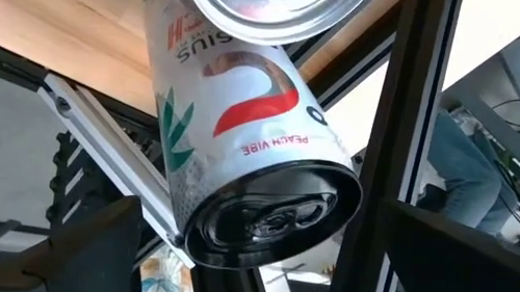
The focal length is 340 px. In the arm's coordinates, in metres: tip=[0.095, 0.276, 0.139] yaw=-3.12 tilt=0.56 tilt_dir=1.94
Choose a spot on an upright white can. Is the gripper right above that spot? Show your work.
Upright white can: at (245, 141)
Where the gripper would land: (268, 209)
Offset right in the picture ≈ -0.007 m
Offset up in the picture ≈ 0.029 m
Picture right, in the arm's axes = (cos(yaw), sin(yaw)) = (cos(-3.12), sin(-3.12)) = (-1.000, -0.022)
Picture up, in the arm's axes = (-sin(yaw), cos(yaw)) = (0.022, -1.000)
Move = offset right × picture right + offset up × picture up = -0.007 × (-1.000, -0.022) + 0.029 × (0.022, -1.000) = (0.008, -0.029) m
New position = tip + move = (0.095, 0.276) + (0.008, -0.029) = (0.103, 0.247) m
Distance to move = √(0.008² + (-0.029)²) = 0.030 m
Lined up (within 0.02 m)? 0.030 ≥ 0.02, so no
